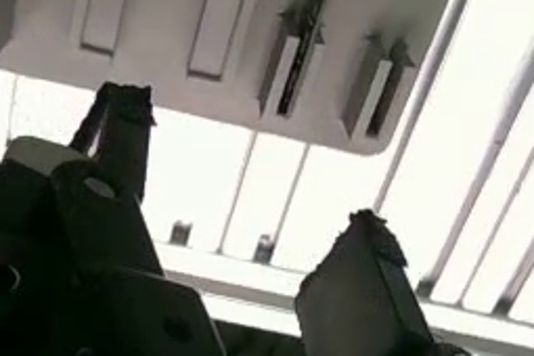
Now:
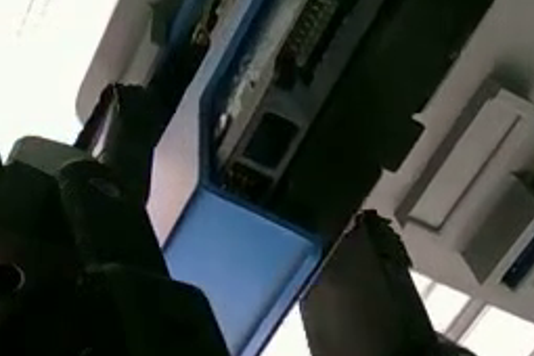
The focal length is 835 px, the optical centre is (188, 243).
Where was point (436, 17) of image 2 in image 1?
out of view
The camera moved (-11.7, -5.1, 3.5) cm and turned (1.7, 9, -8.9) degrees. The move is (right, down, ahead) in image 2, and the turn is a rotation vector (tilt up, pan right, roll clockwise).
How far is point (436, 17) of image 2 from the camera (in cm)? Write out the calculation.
Match in image 1: out of view, so can't triangulate
Depth by eye: about 11.3 cm
